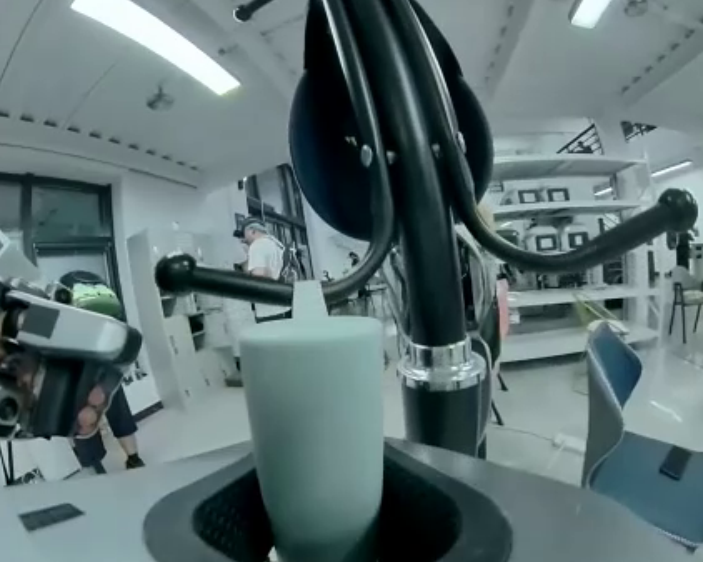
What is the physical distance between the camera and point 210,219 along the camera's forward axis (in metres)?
3.529

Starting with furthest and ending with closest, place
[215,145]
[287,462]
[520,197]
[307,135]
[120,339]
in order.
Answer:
1. [215,145]
2. [520,197]
3. [307,135]
4. [120,339]
5. [287,462]

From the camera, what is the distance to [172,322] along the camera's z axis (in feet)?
7.147

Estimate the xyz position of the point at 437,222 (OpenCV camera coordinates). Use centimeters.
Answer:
(4.4, -3.0, 12.8)

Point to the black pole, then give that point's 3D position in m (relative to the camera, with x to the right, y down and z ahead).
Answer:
(438,291), at (0.047, 0.005, 0.133)

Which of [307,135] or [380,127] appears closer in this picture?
[380,127]

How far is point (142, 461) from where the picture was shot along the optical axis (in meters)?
1.166

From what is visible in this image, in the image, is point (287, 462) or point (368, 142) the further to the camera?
point (368, 142)

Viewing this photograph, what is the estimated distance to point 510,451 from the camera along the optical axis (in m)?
1.093

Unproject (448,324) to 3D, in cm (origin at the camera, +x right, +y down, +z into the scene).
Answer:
(5.4, 2.3, 13.4)

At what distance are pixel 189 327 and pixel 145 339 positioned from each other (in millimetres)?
494

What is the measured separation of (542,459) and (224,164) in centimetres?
444.7

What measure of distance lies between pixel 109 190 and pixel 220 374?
2.599 metres

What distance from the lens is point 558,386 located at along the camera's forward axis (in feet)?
5.228

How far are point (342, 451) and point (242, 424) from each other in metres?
2.304

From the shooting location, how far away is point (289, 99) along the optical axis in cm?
207.0

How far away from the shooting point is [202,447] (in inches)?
57.38

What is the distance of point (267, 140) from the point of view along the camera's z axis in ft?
9.564
